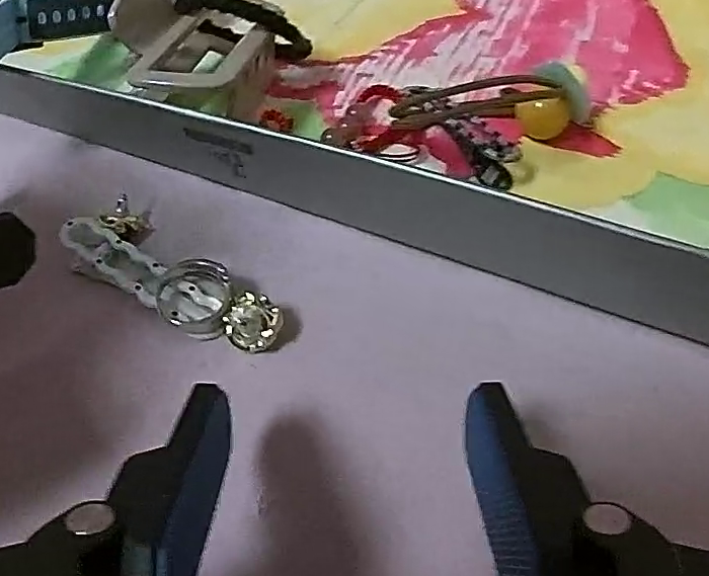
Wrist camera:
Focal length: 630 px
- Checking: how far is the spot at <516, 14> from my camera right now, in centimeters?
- The spot at <516, 14> sits about 26.0cm away.
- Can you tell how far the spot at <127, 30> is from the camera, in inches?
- Close to 7.1in.
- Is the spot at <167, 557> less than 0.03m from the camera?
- no
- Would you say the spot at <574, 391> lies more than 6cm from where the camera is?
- yes
